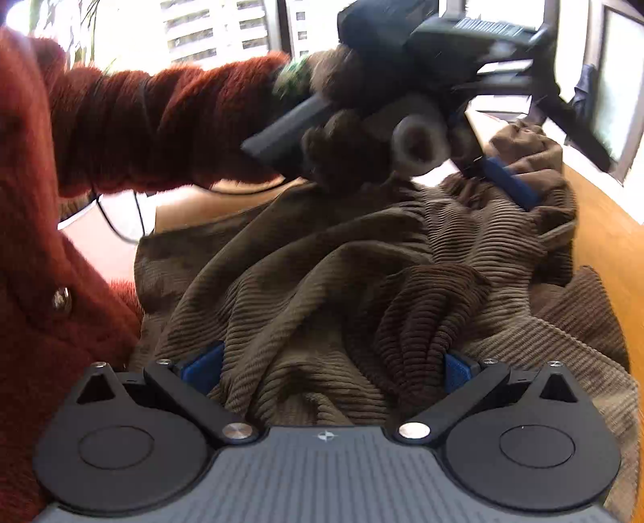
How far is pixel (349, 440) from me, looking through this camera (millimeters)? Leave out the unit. 54
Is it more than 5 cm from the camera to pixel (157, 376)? Yes
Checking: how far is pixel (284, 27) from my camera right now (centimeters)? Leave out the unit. 66
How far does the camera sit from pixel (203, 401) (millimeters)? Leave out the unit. 67
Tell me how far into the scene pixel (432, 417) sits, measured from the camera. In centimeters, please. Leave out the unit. 6
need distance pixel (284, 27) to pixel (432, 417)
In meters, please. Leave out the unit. 0.99
